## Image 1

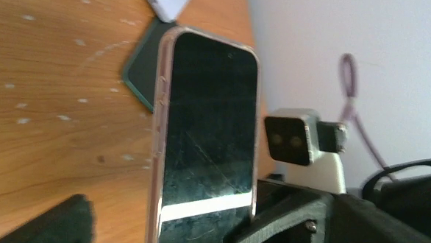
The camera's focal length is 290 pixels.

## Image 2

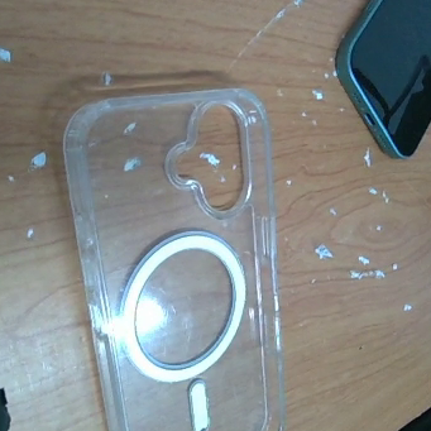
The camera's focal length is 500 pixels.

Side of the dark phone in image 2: right.
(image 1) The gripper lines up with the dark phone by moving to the left.
